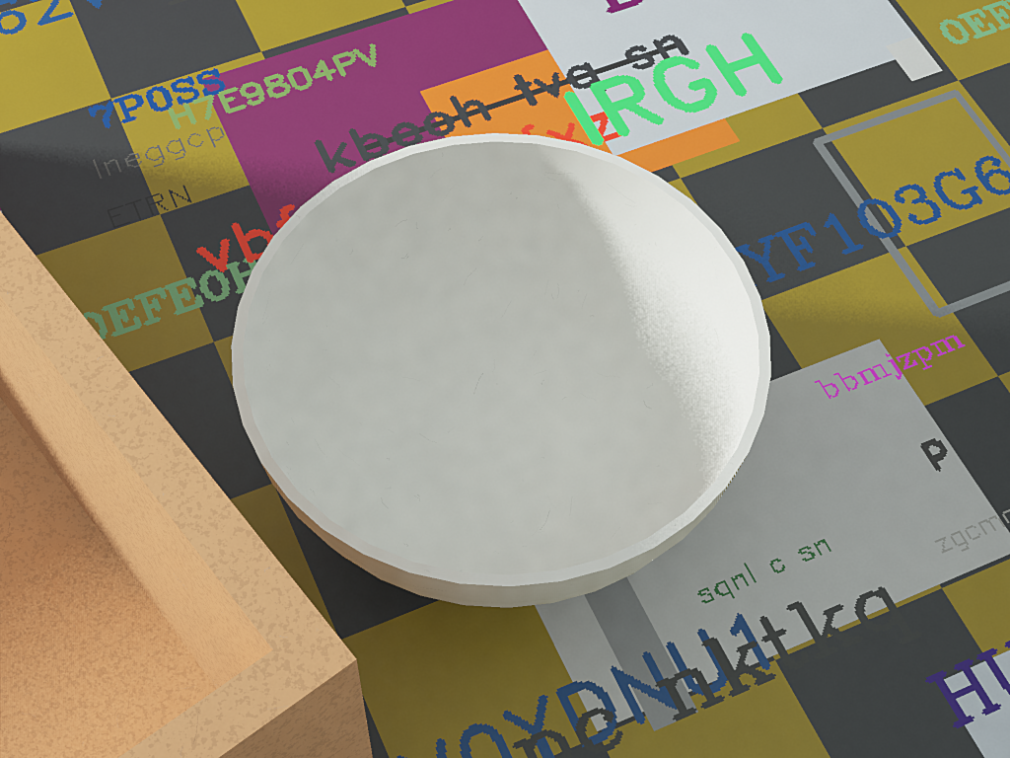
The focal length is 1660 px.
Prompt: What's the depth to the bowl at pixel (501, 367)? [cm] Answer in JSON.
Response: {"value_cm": 49.7}

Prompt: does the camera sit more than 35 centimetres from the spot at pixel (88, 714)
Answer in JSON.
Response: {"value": true}

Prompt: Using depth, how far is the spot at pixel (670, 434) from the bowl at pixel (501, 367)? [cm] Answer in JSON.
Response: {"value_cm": 5.7}

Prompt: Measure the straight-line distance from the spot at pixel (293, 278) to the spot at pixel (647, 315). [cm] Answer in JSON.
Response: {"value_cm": 10.3}

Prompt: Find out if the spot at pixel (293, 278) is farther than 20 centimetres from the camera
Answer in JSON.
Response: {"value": true}

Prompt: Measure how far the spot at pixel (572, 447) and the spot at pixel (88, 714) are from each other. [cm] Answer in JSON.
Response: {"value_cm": 15.3}

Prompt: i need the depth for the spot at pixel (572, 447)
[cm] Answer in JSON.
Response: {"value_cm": 48.3}

